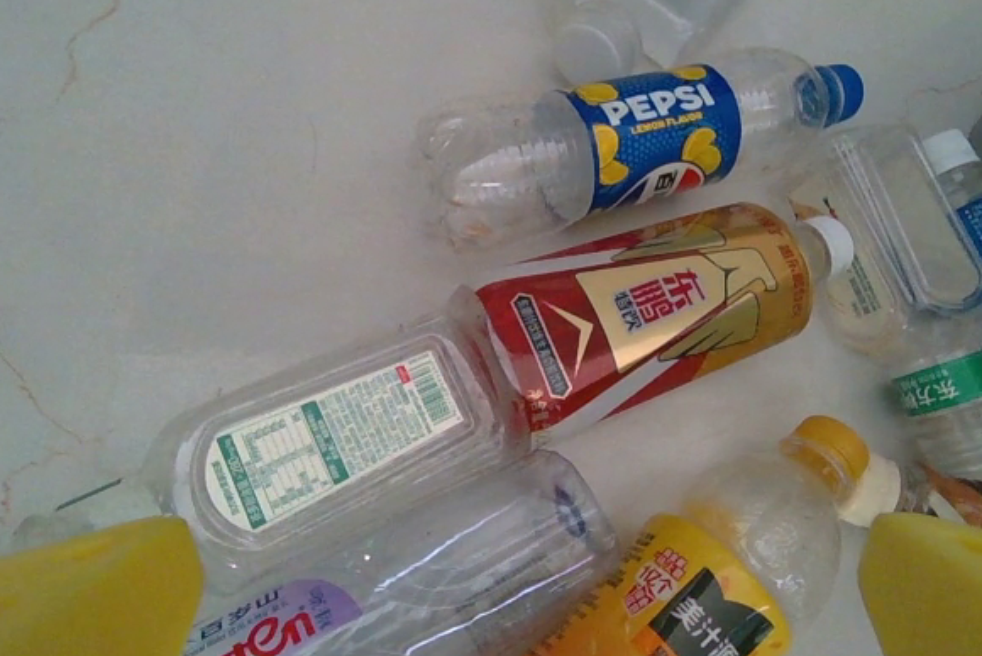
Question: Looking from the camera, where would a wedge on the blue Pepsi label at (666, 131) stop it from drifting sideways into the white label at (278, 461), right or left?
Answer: Left.

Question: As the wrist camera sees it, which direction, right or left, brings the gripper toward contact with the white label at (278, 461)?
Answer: Left.

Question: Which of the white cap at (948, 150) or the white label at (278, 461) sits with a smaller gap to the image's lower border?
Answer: The white label.

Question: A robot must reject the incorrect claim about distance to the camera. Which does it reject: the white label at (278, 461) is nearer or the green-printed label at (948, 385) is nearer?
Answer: The green-printed label is nearer.

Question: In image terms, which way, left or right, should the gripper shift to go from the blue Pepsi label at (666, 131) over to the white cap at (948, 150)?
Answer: Right.

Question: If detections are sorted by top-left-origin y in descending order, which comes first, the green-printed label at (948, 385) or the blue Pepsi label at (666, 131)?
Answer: The green-printed label.

